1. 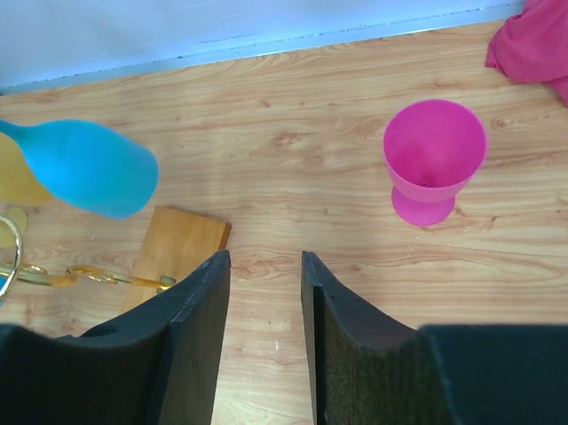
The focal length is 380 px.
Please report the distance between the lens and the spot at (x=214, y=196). 55.8 centimeters
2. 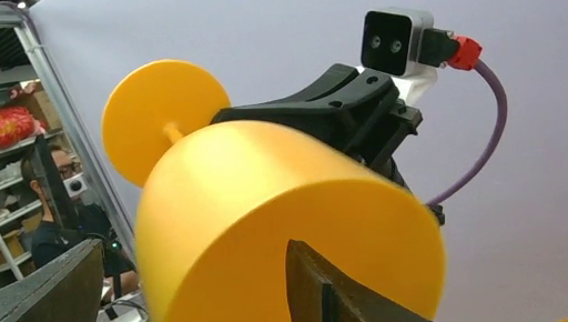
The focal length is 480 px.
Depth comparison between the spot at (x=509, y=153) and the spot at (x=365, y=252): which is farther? the spot at (x=509, y=153)
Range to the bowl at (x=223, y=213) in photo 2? 14.9 centimeters
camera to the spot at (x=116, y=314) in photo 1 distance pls 55.4 centimeters
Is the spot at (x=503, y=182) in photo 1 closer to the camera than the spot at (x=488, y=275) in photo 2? yep
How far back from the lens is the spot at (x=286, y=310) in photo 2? 15.8 centimeters
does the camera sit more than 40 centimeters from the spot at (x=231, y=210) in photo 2 nope
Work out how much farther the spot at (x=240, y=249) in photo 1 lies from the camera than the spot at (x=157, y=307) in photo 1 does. 43.6 centimeters
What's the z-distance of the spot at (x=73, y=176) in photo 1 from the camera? 30.4 centimeters
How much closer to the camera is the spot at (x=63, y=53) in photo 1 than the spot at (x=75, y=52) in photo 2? 20.3 centimeters
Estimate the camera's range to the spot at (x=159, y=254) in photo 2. 16.1 centimeters
